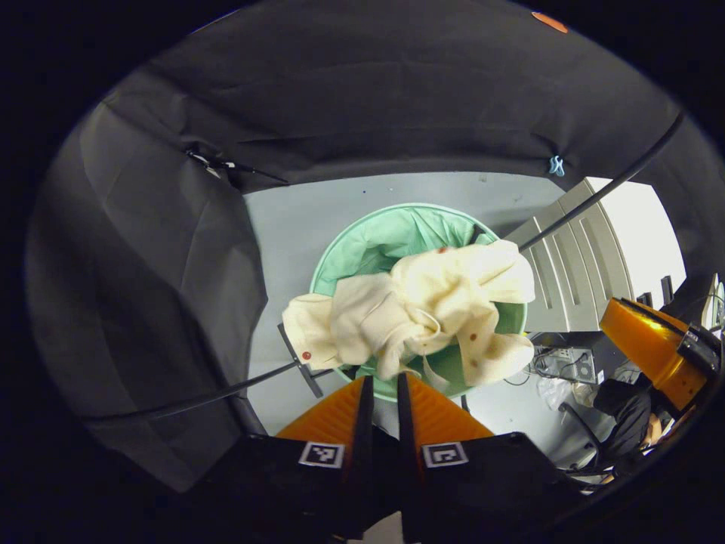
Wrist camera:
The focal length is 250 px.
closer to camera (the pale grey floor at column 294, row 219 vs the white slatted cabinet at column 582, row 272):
white slatted cabinet
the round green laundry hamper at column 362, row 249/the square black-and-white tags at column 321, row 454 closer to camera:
square black-and-white tags
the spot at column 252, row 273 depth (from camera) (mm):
937
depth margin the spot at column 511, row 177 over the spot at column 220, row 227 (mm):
165
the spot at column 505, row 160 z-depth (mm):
887
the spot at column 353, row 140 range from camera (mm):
806
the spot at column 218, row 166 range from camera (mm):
787
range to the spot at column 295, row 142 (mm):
782
